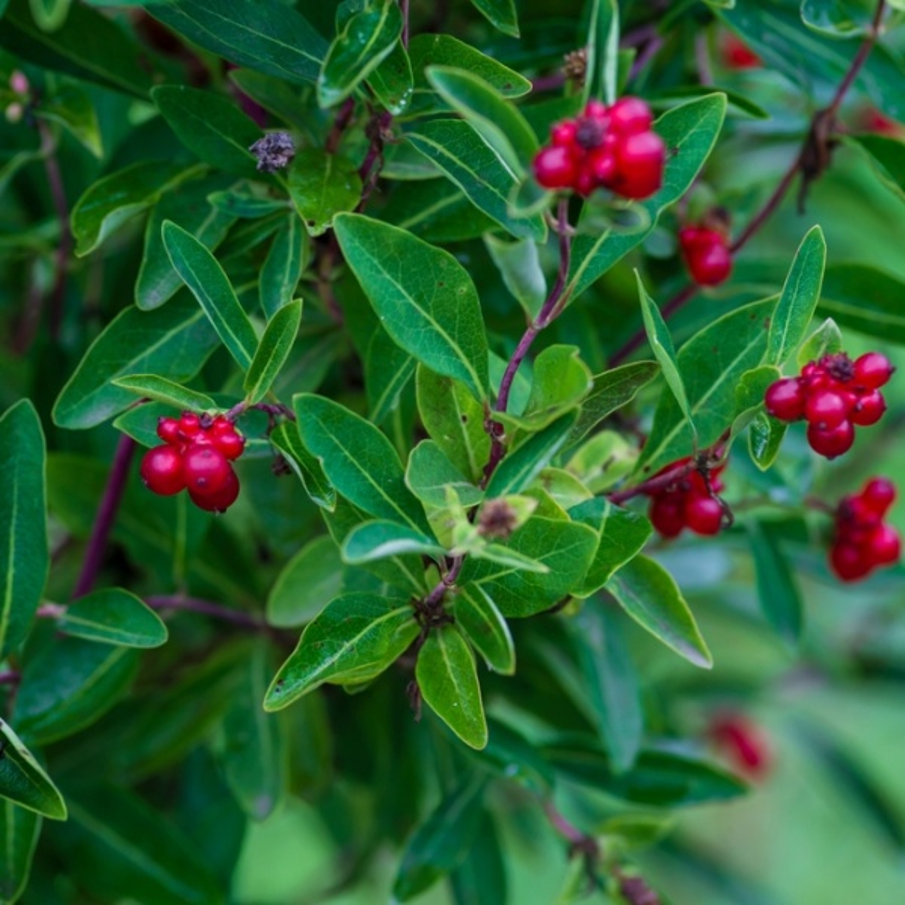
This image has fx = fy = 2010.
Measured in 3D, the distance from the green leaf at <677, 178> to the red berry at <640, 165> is 5 cm.
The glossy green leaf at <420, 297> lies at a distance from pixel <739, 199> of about 15 cm.
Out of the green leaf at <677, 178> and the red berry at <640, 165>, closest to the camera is the red berry.
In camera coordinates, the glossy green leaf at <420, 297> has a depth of 37 cm.
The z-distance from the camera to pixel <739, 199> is 49 cm.
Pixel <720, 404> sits 41 cm from the camera.
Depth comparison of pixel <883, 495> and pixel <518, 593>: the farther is pixel <883, 495>.
